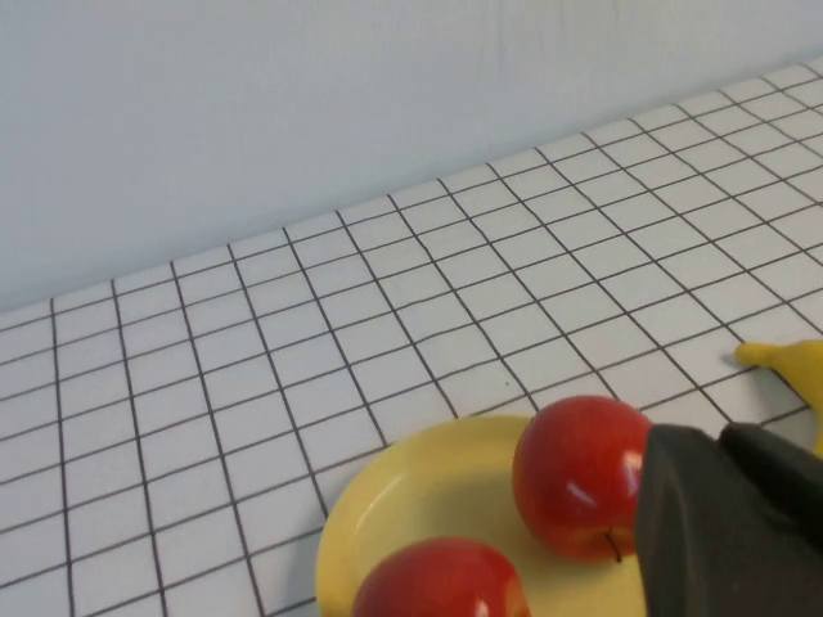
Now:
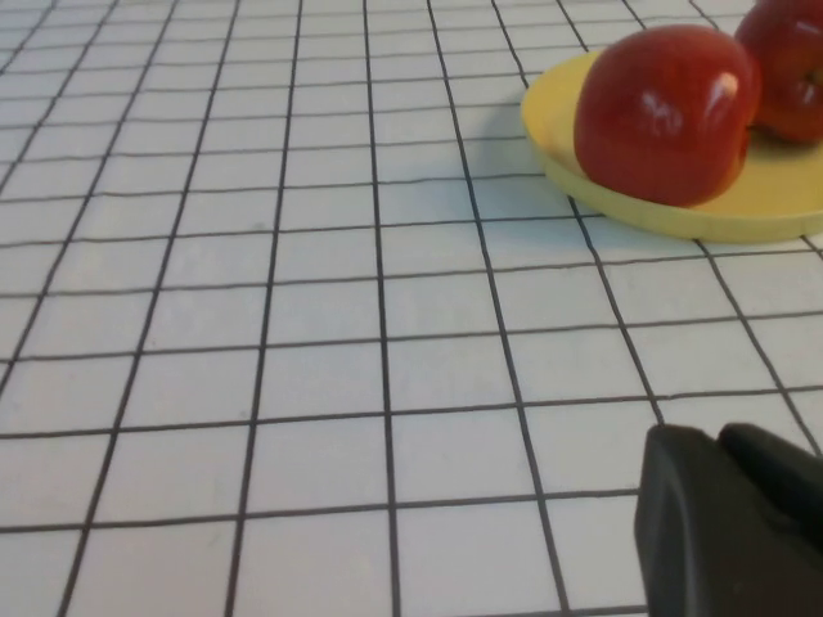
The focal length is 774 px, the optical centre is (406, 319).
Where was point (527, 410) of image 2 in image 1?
out of view
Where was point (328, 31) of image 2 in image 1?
[121, 443]
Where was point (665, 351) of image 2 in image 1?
out of view
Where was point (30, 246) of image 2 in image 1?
out of view
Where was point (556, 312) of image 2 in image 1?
out of view
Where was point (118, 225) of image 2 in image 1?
out of view
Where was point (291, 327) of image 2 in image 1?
out of view
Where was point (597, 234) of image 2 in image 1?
out of view
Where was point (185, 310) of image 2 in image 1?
out of view
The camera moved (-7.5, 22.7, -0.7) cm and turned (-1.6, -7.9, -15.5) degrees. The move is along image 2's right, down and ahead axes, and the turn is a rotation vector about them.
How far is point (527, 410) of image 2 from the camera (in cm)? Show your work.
Same point in image 1: out of view, so can't triangulate
Estimated depth ≈ 27.6 cm
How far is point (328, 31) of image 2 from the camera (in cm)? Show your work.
Same point in image 1: (121, 443)
Lens distortion: small
With the camera's turn undone = (121, 443) rotated by (1.6, 7.9, 15.5) degrees = (218, 353)
Parallax in y = 353 − 31 = 322 px
Pixels from centre = 353 − 319 = 34 px
Depth = (focal length × move down − pixels from centre × move ahead) ÷ parallax = (774 × 22.7 − 34 × (-0.7)) ÷ 322 = (17569.8 − (-23.8)) ÷ 322 = 17593.6 ÷ 322 = 54.6 cm
